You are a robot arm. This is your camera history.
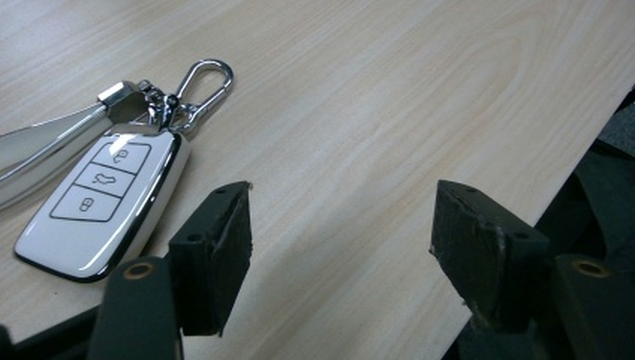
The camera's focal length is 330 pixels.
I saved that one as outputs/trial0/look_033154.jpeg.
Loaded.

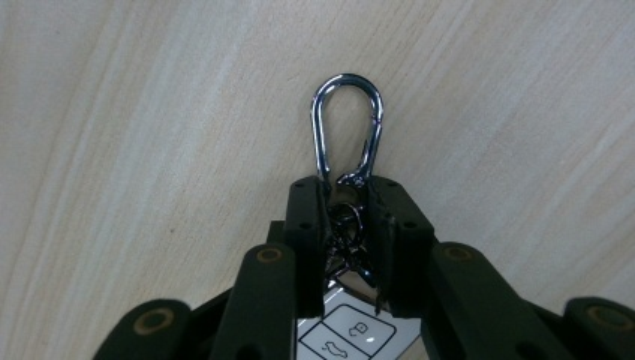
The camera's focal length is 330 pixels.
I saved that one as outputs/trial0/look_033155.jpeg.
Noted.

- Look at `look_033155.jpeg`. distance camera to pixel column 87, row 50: 10 cm
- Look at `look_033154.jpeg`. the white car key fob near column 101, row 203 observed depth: 12 cm
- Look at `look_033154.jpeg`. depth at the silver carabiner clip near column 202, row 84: 16 cm
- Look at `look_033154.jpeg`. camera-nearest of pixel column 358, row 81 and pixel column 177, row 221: pixel column 177, row 221
